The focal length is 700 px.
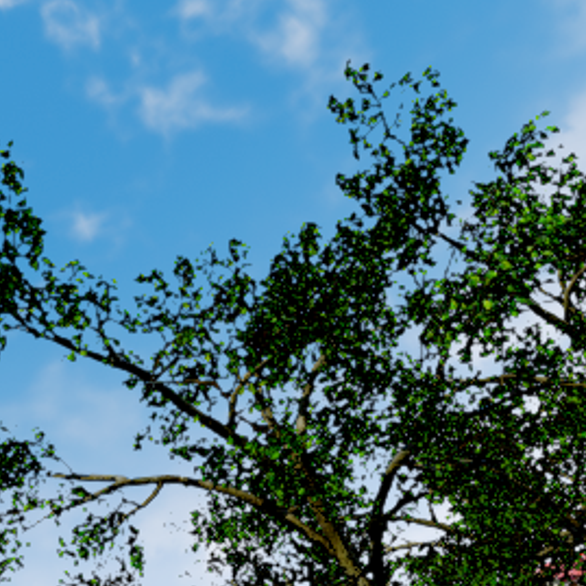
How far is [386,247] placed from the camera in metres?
14.7

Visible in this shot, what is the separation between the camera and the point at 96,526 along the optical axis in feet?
44.5

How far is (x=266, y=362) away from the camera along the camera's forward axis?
15.3 m

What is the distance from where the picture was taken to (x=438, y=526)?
29.1m

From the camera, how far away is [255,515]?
741 inches

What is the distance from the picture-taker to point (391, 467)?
13.7 m

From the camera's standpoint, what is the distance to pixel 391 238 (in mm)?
15276
